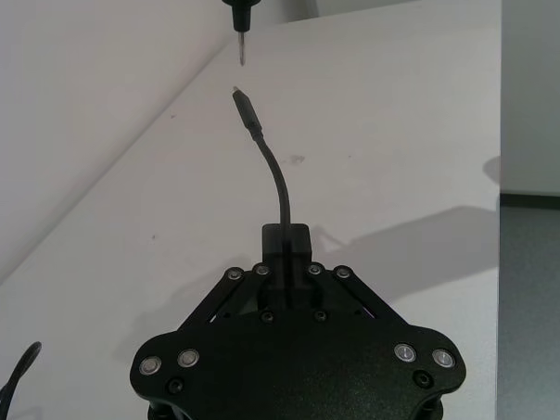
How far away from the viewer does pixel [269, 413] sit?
93mm
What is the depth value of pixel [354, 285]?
150mm
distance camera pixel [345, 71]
575mm
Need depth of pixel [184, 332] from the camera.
115mm
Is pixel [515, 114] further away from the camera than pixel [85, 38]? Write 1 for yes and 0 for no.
1
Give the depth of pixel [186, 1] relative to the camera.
687mm
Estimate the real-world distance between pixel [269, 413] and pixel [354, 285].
69mm
